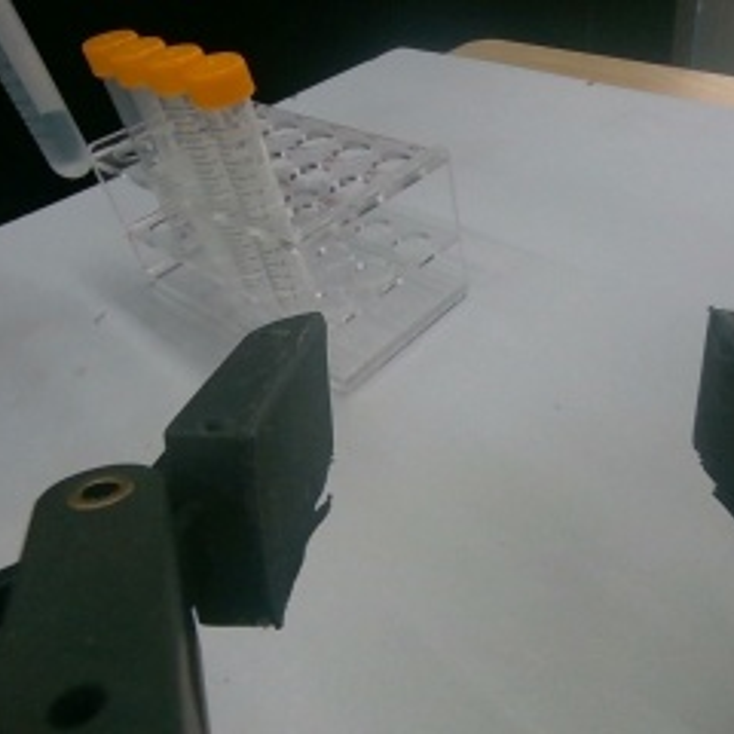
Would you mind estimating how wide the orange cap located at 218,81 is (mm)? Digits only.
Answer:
19
